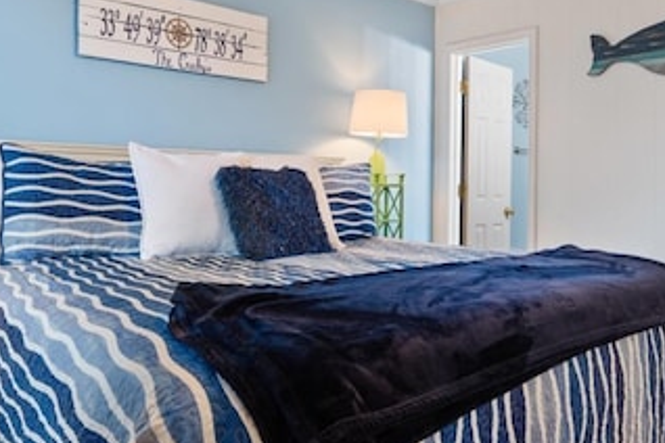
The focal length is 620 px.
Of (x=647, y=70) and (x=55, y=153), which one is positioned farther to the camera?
(x=647, y=70)

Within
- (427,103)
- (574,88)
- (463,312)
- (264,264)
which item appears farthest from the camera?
(427,103)

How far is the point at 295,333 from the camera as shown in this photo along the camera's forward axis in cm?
113

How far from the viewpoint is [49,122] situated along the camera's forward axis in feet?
8.89

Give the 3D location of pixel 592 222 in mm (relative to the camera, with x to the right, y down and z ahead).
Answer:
(1450, -3, 3407)

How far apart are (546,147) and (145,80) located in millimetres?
2268

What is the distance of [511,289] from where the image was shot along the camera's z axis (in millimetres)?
1513

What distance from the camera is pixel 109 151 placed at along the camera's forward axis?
9.22 feet

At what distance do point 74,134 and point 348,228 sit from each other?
4.26ft

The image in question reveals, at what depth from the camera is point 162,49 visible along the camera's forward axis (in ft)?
9.77

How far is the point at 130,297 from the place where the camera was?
153 cm

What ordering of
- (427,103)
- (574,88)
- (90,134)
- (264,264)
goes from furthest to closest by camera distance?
1. (427,103)
2. (574,88)
3. (90,134)
4. (264,264)

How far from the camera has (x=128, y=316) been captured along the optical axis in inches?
52.6

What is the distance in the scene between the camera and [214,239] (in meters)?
2.40

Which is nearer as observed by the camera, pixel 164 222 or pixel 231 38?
pixel 164 222

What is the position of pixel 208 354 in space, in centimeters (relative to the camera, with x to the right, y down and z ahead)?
(-21, 22, 107)

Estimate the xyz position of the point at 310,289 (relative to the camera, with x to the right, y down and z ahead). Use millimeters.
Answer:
(-50, 159, 1523)

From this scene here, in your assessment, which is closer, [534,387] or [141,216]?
[534,387]

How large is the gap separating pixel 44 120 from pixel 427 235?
8.61 feet

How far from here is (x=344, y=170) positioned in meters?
3.11

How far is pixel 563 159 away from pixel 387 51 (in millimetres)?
1329

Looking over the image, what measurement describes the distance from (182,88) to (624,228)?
2419 mm

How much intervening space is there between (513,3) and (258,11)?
1.61 m
